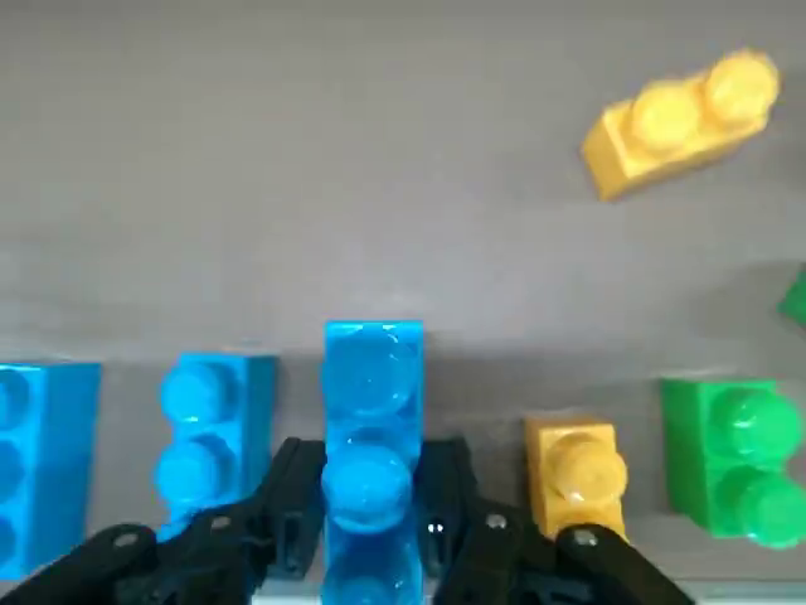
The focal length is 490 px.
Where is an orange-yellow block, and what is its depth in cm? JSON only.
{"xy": [681, 125], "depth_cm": 19.2}
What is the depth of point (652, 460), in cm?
23.5
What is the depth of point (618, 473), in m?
0.184
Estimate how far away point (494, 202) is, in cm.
24.9
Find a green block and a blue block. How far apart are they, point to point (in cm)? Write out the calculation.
Green block: pixel (734, 434), depth ≈ 18.6 cm
Blue block: pixel (48, 400), depth ≈ 22.2 cm
Offset across the image ≈ 29.1 cm
Depth offset = 22.2 - 18.6 = 3.6 cm
Total distance = √(offset across the image² + depth offset²) = √(29.1² + 3.6²) = 29.3 cm
